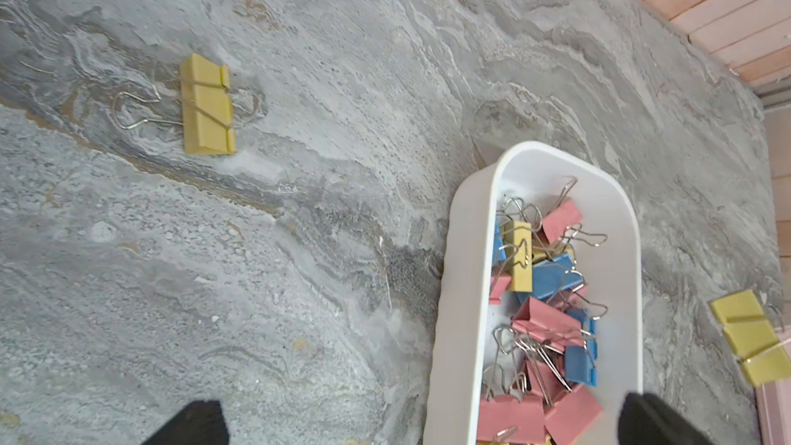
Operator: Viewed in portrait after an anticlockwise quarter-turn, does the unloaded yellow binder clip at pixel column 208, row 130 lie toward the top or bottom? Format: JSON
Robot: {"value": "bottom"}
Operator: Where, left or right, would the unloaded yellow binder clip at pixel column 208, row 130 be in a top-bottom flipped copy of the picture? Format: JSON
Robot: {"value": "left"}
